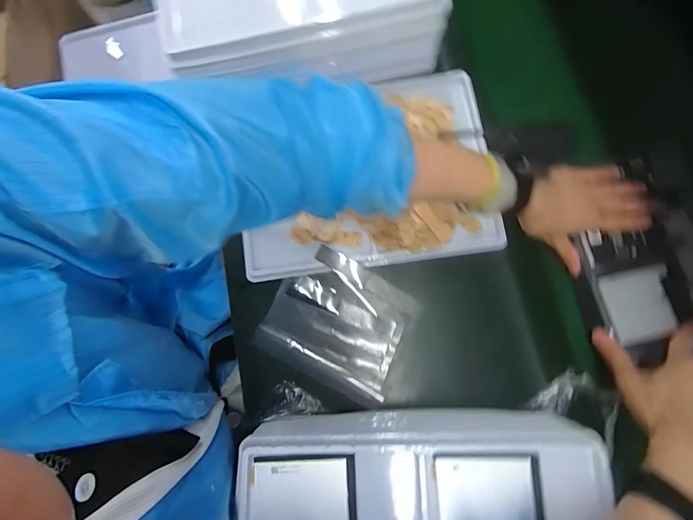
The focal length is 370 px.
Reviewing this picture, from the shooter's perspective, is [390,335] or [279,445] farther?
[390,335]

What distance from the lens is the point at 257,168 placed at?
24.5 centimetres

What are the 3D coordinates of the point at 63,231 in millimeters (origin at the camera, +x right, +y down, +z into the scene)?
(-153, -16, 199)

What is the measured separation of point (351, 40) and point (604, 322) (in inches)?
17.26

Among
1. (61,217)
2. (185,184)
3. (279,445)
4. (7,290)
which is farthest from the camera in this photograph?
(279,445)

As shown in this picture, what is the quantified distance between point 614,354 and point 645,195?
207 mm

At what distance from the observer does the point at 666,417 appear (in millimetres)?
327

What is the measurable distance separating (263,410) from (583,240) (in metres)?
0.429

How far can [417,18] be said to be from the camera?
0.420m

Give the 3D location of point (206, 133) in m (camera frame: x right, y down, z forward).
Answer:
(-0.085, -0.077, 0.224)

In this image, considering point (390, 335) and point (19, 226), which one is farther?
point (390, 335)

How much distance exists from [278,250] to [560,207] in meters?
0.320

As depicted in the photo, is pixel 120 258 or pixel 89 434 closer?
pixel 89 434

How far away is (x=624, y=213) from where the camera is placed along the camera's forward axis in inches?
17.46

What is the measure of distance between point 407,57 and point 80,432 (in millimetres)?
500

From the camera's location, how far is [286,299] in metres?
0.454

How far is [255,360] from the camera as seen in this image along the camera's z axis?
439 mm

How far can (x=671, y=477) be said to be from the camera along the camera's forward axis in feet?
0.929

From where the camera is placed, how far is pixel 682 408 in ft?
1.076

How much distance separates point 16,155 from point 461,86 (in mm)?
486

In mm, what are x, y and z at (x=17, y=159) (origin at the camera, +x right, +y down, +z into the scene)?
(-164, -50, 183)

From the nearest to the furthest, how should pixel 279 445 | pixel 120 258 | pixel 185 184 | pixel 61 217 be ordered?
pixel 61 217, pixel 185 184, pixel 120 258, pixel 279 445

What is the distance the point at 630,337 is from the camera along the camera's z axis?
1.362 ft
